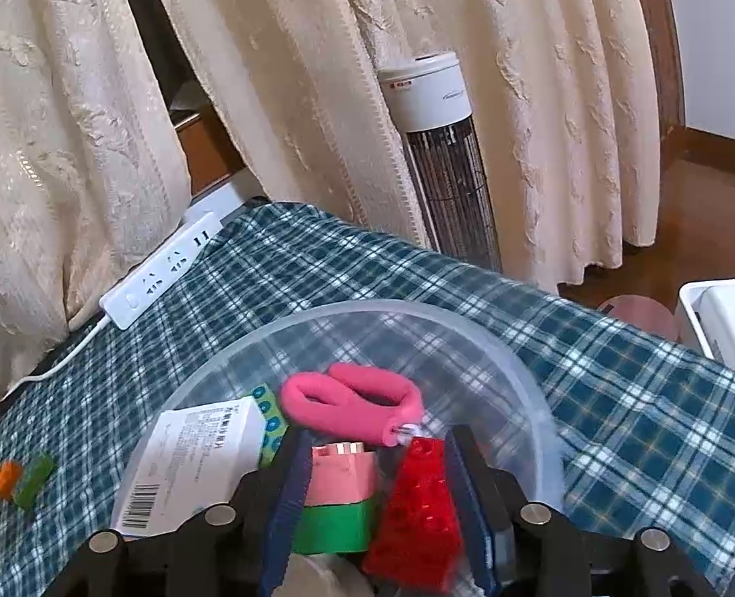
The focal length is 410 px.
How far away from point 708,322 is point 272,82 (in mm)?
616

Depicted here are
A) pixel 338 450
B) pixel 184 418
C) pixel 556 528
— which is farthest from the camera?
pixel 184 418

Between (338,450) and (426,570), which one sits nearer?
(426,570)

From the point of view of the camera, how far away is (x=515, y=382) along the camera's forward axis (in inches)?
6.31

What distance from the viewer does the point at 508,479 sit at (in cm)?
8.7

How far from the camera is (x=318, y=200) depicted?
61.3 centimetres

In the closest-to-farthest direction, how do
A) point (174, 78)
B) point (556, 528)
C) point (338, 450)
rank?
point (556, 528) < point (338, 450) < point (174, 78)

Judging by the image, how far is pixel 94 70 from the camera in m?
0.312

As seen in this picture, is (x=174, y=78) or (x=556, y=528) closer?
(x=556, y=528)

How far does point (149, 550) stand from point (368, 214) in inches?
21.84

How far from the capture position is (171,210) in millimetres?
447

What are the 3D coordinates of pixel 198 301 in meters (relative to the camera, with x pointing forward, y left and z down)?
(0.404, 0.177, 0.001)

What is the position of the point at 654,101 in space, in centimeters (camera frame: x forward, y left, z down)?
(93.1, -87.2, -63.2)

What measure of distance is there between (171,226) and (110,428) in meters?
0.262

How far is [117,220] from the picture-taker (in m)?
0.384

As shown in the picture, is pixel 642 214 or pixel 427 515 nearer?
pixel 427 515

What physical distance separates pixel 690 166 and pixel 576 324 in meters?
2.210

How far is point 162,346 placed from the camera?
35.8cm

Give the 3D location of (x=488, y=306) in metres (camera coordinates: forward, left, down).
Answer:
(0.244, -0.074, 0.004)

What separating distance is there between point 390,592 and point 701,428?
6.00 inches

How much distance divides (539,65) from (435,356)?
844mm

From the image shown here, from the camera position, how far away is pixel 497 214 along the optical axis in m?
0.870

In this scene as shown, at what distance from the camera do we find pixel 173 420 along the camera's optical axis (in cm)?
20.4
